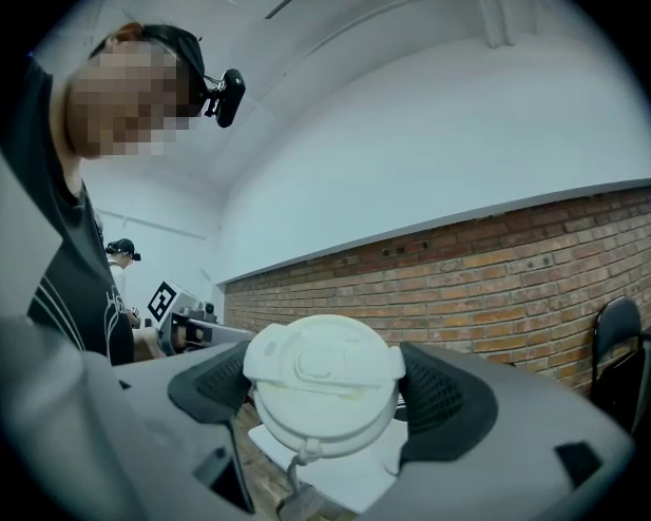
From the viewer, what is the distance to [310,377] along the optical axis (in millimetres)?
65

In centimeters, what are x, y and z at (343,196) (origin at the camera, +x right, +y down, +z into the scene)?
(9.6, -34.3, 81.8)

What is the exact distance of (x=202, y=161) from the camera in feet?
5.78

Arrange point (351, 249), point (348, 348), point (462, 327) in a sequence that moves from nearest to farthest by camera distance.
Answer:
point (348, 348) < point (462, 327) < point (351, 249)

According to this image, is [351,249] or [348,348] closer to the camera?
[348,348]

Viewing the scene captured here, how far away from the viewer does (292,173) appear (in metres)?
1.19

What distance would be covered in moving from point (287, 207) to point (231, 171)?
69.67 inches

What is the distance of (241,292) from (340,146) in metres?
1.73

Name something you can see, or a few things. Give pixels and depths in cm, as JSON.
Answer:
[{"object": "lid", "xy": [325, 399], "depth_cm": 5.9}]

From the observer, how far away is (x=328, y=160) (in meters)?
0.95

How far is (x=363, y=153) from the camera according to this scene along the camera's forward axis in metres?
0.79

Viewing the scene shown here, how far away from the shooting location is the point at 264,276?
1409 mm

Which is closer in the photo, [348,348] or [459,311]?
[348,348]

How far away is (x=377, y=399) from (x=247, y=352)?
0.237ft

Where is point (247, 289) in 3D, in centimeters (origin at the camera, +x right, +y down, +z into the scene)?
(-83.7, 30.8, 158.8)

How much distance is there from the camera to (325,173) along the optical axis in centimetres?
94.2

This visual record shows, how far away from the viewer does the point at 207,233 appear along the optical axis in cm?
207.7

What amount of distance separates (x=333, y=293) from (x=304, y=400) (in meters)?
0.87
